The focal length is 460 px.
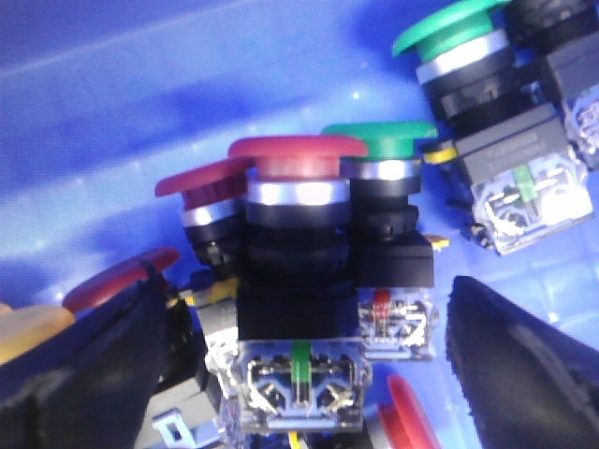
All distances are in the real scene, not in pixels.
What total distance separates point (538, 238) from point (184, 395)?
4.82 inches

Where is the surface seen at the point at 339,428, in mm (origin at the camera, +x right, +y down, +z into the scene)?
(10, 59, 120)

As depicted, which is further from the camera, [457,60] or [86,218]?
[86,218]

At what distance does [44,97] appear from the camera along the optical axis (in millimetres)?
171

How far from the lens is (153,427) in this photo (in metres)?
0.144

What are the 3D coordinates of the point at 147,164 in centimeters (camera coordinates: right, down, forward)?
(-5.7, -1.5, 17.3)

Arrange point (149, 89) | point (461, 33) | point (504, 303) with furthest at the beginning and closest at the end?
point (149, 89) → point (461, 33) → point (504, 303)

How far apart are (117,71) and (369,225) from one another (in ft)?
0.355

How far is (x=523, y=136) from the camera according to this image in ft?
0.476

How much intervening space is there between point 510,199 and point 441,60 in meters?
0.050

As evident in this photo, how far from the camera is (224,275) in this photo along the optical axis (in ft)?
0.490

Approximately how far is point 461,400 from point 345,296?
8.8cm

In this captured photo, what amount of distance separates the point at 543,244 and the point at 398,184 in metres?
0.074

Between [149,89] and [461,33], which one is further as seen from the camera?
[149,89]

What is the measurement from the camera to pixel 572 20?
147 mm

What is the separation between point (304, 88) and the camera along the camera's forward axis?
173 millimetres

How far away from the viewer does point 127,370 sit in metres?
0.087

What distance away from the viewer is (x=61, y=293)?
17.4cm

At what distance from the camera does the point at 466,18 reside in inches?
5.51

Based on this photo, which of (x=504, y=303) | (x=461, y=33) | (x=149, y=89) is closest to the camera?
(x=504, y=303)

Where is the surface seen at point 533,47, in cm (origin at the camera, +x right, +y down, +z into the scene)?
(7.5, -5.1, 15.0)

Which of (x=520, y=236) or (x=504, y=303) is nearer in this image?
(x=504, y=303)

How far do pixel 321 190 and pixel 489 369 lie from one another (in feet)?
0.180
